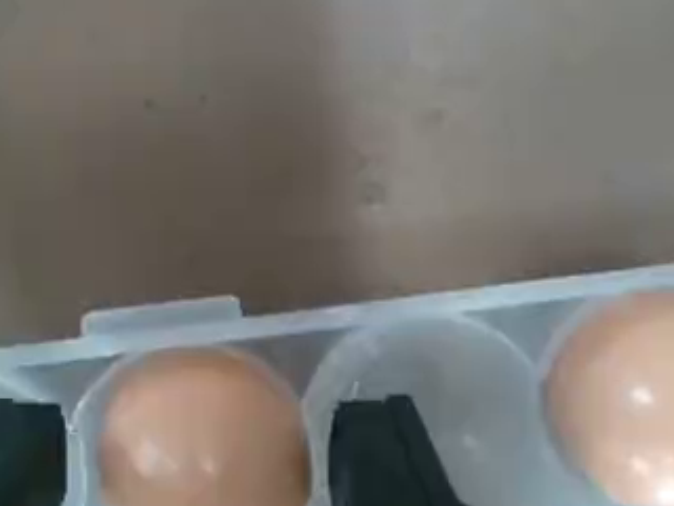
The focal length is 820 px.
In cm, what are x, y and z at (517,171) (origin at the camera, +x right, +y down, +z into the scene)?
(4.0, -1.9, 18.7)

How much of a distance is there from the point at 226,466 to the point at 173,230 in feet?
0.212

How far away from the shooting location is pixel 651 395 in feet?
0.496

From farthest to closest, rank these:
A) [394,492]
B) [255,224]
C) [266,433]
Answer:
[255,224] → [266,433] → [394,492]

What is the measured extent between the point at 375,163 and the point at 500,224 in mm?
32

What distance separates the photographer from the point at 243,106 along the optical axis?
0.585ft

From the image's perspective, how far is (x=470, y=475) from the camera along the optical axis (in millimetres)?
181

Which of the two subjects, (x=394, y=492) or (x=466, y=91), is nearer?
(x=394, y=492)

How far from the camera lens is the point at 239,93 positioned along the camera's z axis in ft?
0.582

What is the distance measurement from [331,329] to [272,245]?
0.032 meters

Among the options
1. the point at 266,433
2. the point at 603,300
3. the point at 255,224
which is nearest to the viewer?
the point at 266,433

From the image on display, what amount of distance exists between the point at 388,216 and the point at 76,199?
7.1 cm

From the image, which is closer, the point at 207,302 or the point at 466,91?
the point at 207,302

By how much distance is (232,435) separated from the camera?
0.454 feet

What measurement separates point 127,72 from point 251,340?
0.214 ft

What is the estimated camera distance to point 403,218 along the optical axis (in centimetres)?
18.8

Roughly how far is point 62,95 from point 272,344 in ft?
0.237

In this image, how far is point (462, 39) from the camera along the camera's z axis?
17.8 cm

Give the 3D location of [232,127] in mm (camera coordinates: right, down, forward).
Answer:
(-23, -28, 179)

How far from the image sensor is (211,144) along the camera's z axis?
18.0 centimetres

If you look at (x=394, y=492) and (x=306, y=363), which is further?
(x=306, y=363)

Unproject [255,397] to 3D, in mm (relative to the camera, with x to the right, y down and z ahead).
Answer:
(-14, 25, 143)

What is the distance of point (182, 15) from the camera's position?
172mm
